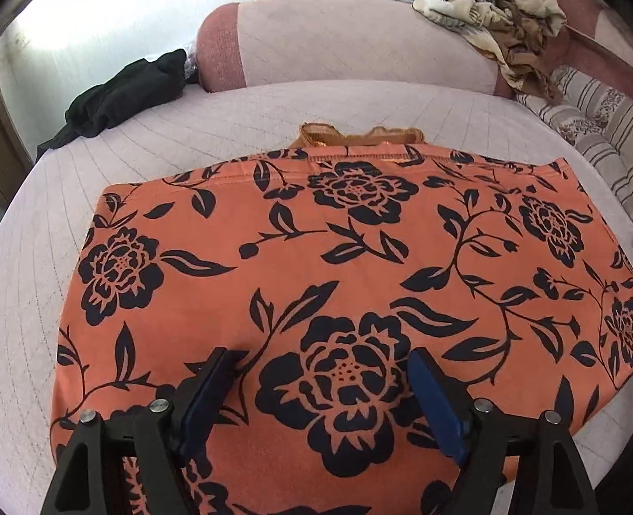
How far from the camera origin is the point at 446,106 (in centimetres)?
36.6

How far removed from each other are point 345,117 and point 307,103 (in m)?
0.08

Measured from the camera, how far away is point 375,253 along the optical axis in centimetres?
14.5

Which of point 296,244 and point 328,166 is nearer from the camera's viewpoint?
point 296,244

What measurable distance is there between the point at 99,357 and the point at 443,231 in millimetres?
218

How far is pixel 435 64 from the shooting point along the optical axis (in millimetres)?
456

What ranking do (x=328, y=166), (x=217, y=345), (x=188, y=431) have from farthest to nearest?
(x=328, y=166)
(x=217, y=345)
(x=188, y=431)

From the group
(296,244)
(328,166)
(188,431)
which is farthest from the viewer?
(328,166)

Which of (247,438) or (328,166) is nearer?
(247,438)

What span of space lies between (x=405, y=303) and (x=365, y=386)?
0.148ft

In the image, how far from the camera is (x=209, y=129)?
0.31 meters

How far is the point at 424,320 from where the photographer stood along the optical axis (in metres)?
0.12

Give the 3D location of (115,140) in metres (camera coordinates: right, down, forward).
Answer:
(-0.336, -0.207, 0.330)

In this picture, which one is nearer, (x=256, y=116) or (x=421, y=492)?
(x=421, y=492)

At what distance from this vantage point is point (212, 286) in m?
0.13

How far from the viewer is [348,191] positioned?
0.594 feet

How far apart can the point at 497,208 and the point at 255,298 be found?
0.603 ft

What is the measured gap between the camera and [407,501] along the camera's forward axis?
0.221ft

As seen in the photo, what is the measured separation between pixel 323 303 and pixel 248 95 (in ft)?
1.41

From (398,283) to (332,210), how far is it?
6.4 centimetres

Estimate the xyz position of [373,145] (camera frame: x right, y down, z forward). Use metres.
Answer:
(0.052, -0.102, 0.227)

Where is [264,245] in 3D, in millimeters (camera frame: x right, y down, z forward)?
(-29, -7, 151)

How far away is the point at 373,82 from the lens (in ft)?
1.44
